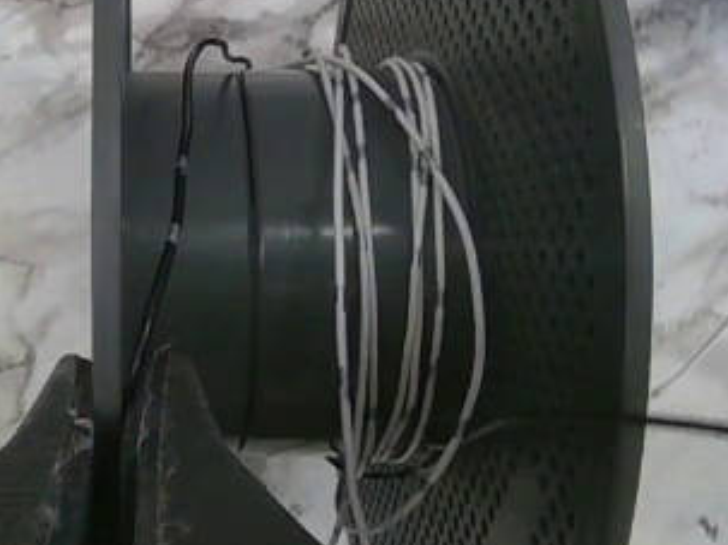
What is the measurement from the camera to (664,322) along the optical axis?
14.67 inches

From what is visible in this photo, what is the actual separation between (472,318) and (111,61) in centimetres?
7.2

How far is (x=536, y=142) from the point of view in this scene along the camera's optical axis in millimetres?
152

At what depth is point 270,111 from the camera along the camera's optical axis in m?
0.172

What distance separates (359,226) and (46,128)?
0.644 ft

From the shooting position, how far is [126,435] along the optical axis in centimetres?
11.1

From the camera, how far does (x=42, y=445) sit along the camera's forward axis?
3.99 inches

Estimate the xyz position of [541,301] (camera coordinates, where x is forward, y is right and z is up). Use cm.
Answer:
(15.1, 2.4, -0.4)

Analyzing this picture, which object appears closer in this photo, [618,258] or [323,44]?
[618,258]

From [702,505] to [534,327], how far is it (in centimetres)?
24.5

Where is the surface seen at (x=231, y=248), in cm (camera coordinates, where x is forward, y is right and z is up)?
(16.5, -2.1, 0.4)

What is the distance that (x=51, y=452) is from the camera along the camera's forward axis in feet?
0.326

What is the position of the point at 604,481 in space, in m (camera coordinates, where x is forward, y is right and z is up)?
(0.137, 0.029, -0.026)

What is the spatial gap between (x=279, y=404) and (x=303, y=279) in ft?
0.072

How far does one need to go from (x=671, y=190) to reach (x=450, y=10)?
219mm

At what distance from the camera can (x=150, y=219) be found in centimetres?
16.3

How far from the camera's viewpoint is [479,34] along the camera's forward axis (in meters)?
0.168

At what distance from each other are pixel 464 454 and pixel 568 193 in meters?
0.048

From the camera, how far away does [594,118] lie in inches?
5.51
